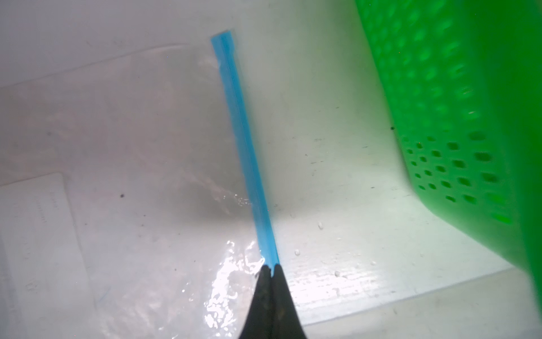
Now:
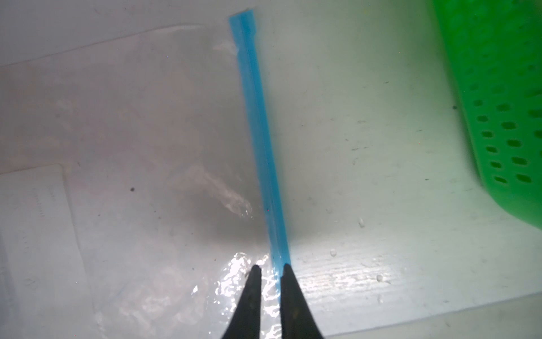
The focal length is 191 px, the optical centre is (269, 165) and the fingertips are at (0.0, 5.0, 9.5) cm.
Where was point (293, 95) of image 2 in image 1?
[266, 108]
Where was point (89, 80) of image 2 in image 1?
[86, 96]
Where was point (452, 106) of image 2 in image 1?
[390, 127]
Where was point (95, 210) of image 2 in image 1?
[95, 213]
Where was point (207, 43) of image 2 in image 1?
[192, 60]
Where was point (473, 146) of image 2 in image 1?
[405, 160]
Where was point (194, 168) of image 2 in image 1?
[185, 172]
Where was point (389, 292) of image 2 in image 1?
[345, 285]
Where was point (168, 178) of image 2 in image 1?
[160, 182]
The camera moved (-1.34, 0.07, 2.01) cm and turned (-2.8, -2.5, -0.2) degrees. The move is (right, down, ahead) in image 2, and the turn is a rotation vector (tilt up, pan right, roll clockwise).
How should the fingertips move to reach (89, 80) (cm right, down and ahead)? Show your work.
In image 1: (86, 96)
Lens distortion: small
Corrected for the turn = (86, 96) rotated by (2.8, 2.5, 0.2) degrees = (98, 88)
Parallax in x = 98 - 89 = 9 px, too small to triangulate
Depth ≈ 11.8 cm
Right of the camera ≈ -11.2 cm
Down from the camera ≈ -5.0 cm
From the fingertips = (right, down, depth) - fingertips = (-11.2, -5.0, 11.8) - (0.0, 5.0, 9.5) = (-11.2, -10.0, 2.3) cm
Between the fingers? no
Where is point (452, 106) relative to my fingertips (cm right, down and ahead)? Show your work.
In image 1: (390, 127)
Lens distortion: small
Corrected for the turn = (390, 127) rotated by (2.8, 2.5, 0.2) degrees = (404, 116)
Parallax in x = 404 - 452 = -48 px
Pixels from centre = 404 - 269 = 135 px
Depth = (focal length * move right - pixels from centre * move ahead) / parallax = (191 * (-1.34) - 135 * 2.01) / (-48) = (-255.94 - 271.35) / (-48) = -527.29 / (-48) = 11.0 cm
Right of the camera ≈ 10.6 cm
Down from the camera ≈ -3.2 cm
From the fingertips = (right, down, depth) - fingertips = (10.6, -3.2, 11.0) - (0.0, 5.0, 9.5) = (10.6, -8.2, 1.5) cm
Between the fingers? no
